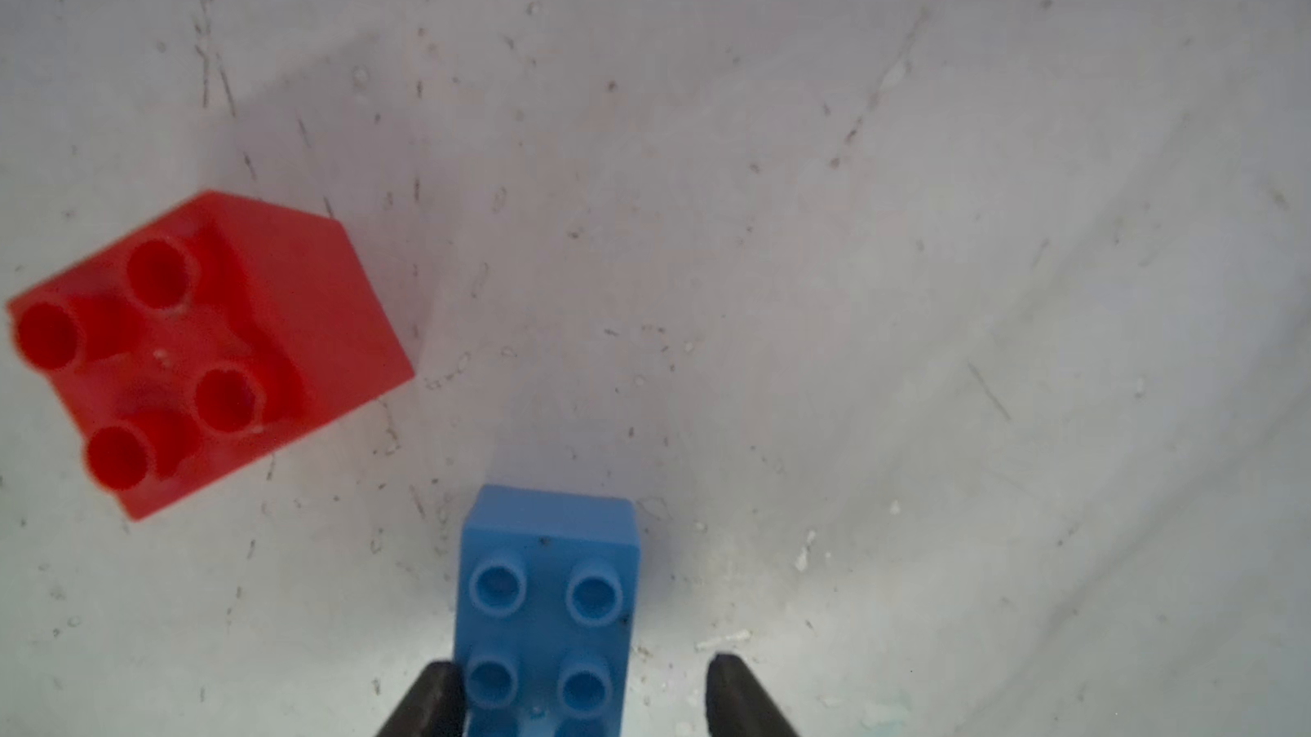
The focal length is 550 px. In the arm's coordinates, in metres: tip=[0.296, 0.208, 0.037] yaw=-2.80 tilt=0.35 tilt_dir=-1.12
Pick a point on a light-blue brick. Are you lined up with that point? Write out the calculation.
Light-blue brick: at (548, 566)
Spot straight below the gripper: (582, 689)
Gap right in the image ≈ -0.007 m
Gap up in the image ≈ 0.019 m
Image right, in the arm's axes = (cos(yaw), sin(yaw)) = (cos(-2.80), sin(-2.80)) = (-0.942, -0.335)
Image up, in the arm's axes = (-sin(yaw), cos(yaw)) = (0.335, -0.942)
Move = gap right * image right + gap up * image up = -0.007 * (-0.942, -0.335) + 0.019 * (0.335, -0.942) = (0.013, -0.016) m
New position = tip + move = (0.296, 0.208) + (0.013, -0.016) = (0.309, 0.192) m
Length of the move = sqrt(0.013^2 + (-0.016)^2) = 0.021 m
Lined up (within 0.02 m)? 0.021 >= 0.02, so no
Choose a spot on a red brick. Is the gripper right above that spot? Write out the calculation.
Red brick: at (203, 355)
Spot straight below the gripper: (582, 689)
Gap right in the image ≈ -0.051 m
Gap up in the image ≈ 0.054 m
Image right, in the arm's axes = (cos(yaw), sin(yaw)) = (cos(-2.80), sin(-2.80)) = (-0.942, -0.335)
Image up, in the arm's axes = (-sin(yaw), cos(yaw)) = (0.335, -0.942)
Move = gap right * image right + gap up * image up = -0.051 * (-0.942, -0.335) + 0.054 * (0.335, -0.942) = (0.066, -0.034) m
New position = tip + move = (0.296, 0.208) + (0.066, -0.034) = (0.362, 0.174) m
Length of the move = sqrt(0.066^2 + (-0.034)^2) = 0.074 m
Lined up (within 0.02 m)? 0.074 >= 0.02, so no
